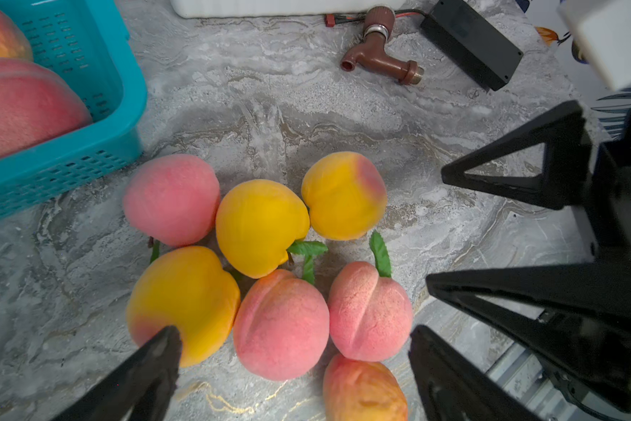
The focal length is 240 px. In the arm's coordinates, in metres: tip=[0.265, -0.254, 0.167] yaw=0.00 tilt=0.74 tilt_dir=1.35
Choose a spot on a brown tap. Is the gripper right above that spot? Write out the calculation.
Brown tap: at (368, 54)
Spot straight below the gripper: (273, 306)
Error right in the image: about 0.117 m
Error up in the image: about 0.268 m
Image right, in the arm's axes = (cos(yaw), sin(yaw)) = (cos(0.00), sin(0.00)) = (1.000, 0.000)
Image up, in the arm's axes = (-sin(yaw), cos(yaw)) = (0.000, 1.000)
Move = error right * image right + error up * image up = 0.117 * (1.000, 0.000) + 0.268 * (0.000, 1.000) = (0.117, 0.268) m
Goal = tip + move = (0.265, -0.254) + (0.117, 0.268) = (0.382, 0.014) m
Distance to move = sqrt(0.117^2 + 0.268^2) = 0.292 m
Lined up (within 0.02 m)? 0.292 >= 0.02, so no
